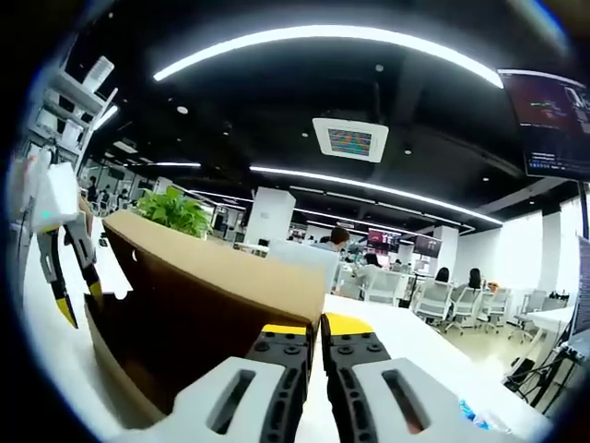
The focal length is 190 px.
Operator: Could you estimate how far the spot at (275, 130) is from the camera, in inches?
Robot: Its depth is about 111.9 in.
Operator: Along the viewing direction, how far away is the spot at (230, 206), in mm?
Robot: The spot at (230, 206) sits about 4565 mm away.
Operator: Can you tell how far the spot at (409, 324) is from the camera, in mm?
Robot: Roughly 653 mm from the viewpoint.
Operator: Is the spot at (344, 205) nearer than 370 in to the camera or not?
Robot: yes
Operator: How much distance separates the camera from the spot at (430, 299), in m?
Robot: 2.224 m or so.
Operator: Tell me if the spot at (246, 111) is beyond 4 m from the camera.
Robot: no
